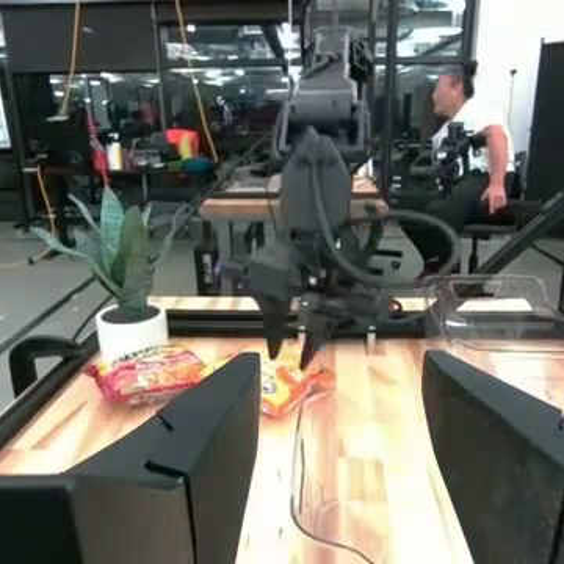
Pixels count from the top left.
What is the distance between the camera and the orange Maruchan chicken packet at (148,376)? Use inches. 25.4
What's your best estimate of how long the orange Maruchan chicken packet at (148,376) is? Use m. 0.135
